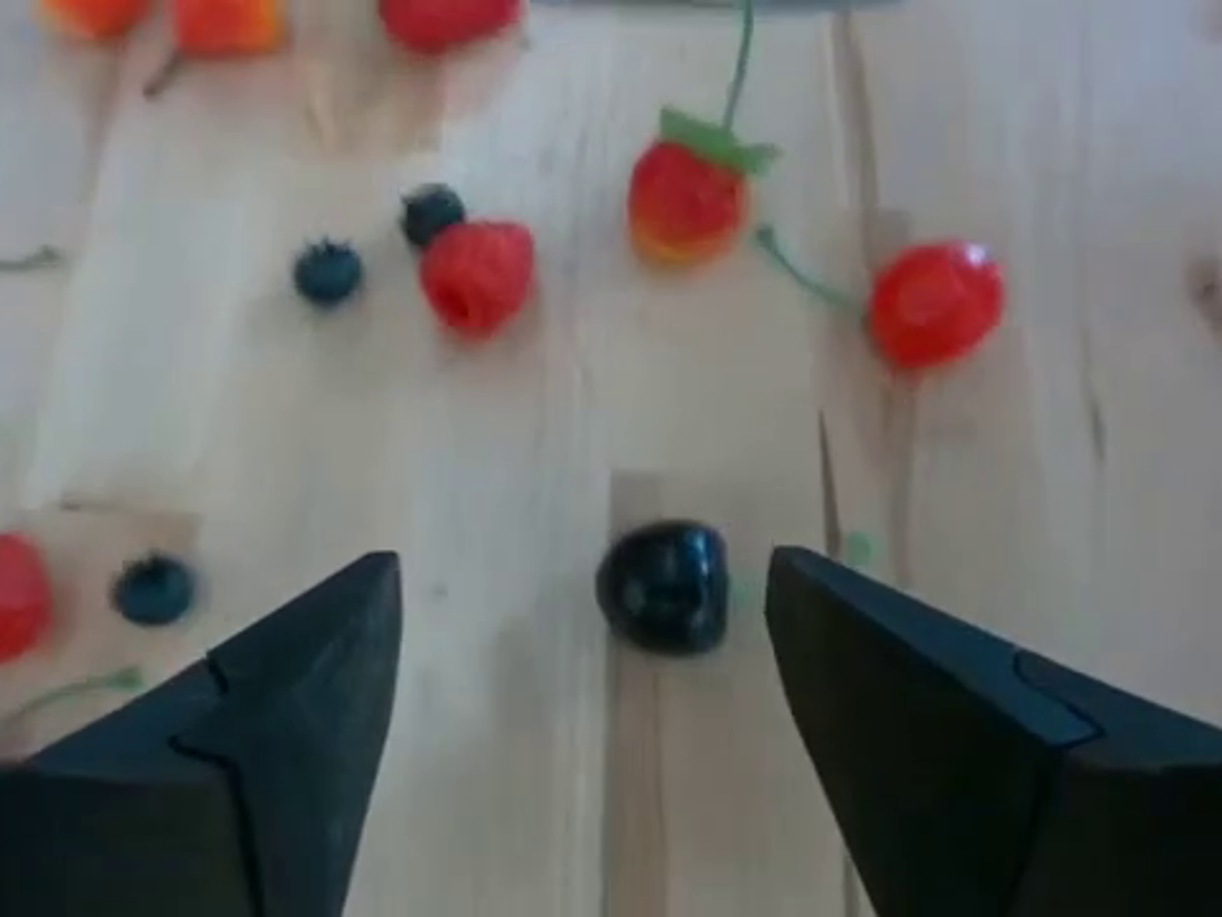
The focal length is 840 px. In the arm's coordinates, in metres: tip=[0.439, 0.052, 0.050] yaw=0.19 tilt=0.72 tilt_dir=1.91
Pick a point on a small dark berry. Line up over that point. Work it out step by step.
Small dark berry: at (663, 584)
Going straight down, the gripper lands at: (616, 646)
Offset right in the image ≈ 0.009 m
Offset up in the image ≈ 0.009 m
Image right, in the arm's axes = (cos(yaw), sin(yaw)) = (cos(0.19), sin(0.19)) = (0.982, 0.189)
Image up, in the arm's axes = (-sin(yaw), cos(yaw)) = (-0.189, 0.982)
Move = offset right × image right + offset up × image up = 0.009 × (0.982, 0.189) + 0.009 × (-0.189, 0.982) = (0.007, 0.011) m
Target = tip + move = (0.439, 0.052) + (0.007, 0.011) = (0.446, 0.063) m
Length of the move = √(0.007² + 0.011²) = 0.013 m
Lined up already (within 0.02 m)? 0.013 < 0.02, so yes
